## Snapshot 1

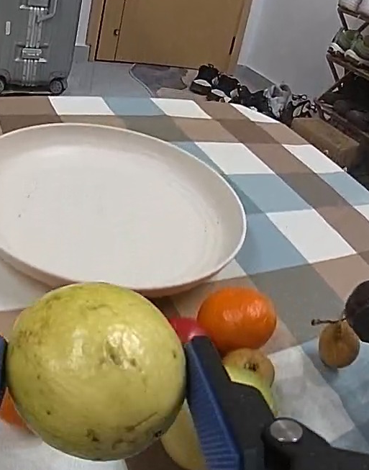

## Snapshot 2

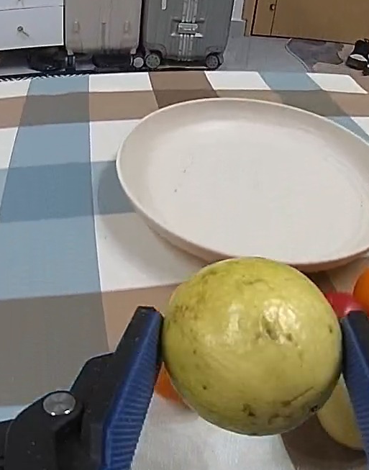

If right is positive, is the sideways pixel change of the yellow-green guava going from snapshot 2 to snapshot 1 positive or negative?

Negative

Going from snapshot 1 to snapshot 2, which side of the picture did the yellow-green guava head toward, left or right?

Right

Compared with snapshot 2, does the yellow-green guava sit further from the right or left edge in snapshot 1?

Right

